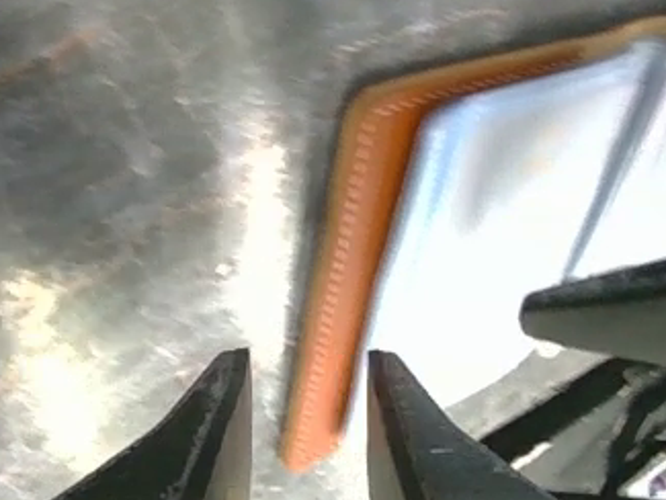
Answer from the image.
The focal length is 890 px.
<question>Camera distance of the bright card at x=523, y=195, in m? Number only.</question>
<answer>0.194</answer>
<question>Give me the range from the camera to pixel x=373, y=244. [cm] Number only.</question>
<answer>17.6</answer>
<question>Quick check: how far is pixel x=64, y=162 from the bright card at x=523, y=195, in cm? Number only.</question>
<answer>10.4</answer>
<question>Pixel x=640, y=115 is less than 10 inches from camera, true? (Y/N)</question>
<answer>Y</answer>
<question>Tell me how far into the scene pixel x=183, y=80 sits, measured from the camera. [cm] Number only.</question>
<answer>13.0</answer>
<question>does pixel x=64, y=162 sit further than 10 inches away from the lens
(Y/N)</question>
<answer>N</answer>
